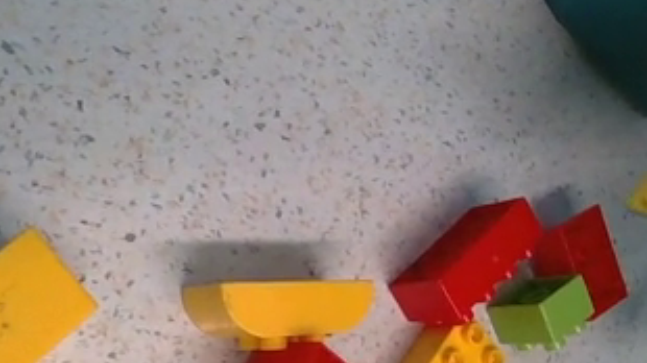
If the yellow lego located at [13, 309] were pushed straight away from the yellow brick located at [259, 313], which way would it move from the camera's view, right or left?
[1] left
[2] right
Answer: [1] left
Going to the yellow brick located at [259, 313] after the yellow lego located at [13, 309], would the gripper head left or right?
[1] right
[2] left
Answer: [1] right
